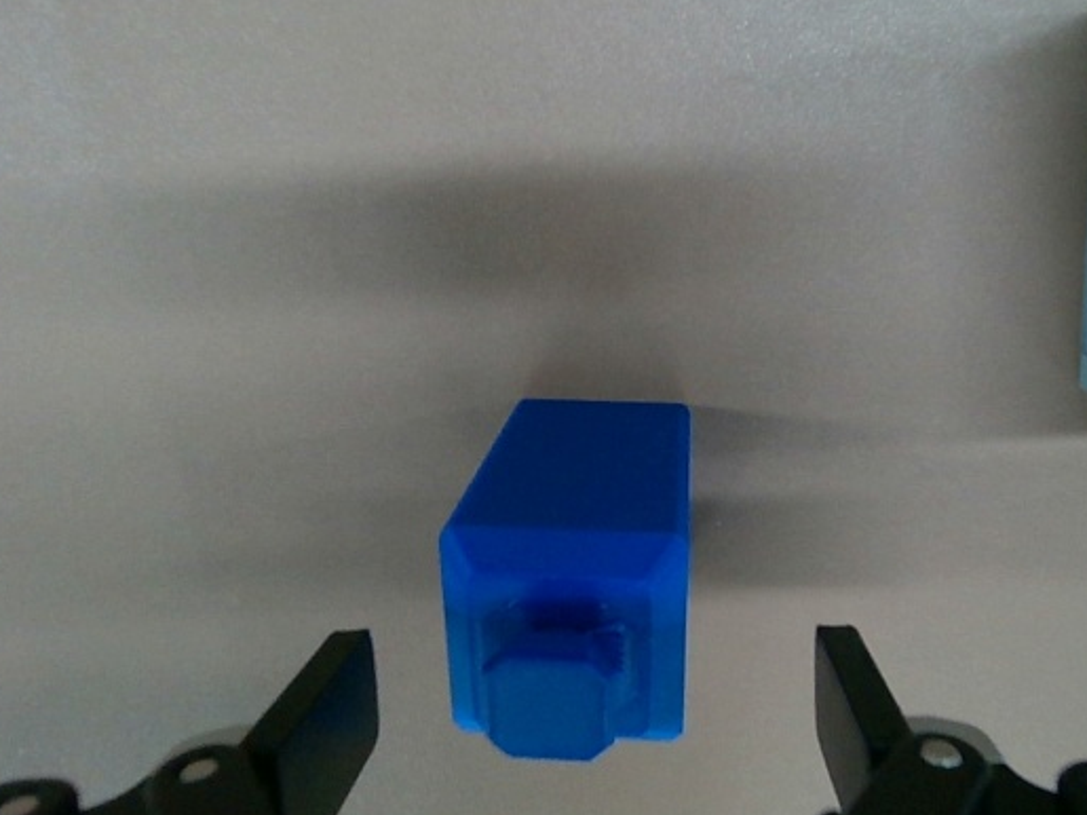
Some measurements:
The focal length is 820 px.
* **estimated width of the blue block located at <566, 539>:** 44mm
